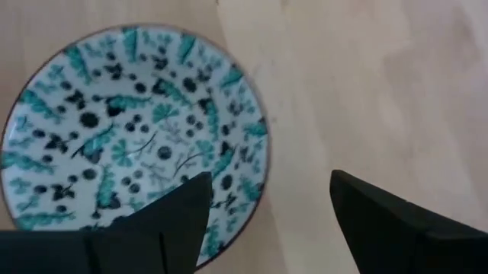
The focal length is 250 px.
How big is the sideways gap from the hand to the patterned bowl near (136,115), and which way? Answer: Left: 8.1 centimetres.
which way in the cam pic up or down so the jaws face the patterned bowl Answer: Up.
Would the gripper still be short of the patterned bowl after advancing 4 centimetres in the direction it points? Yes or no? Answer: Yes.
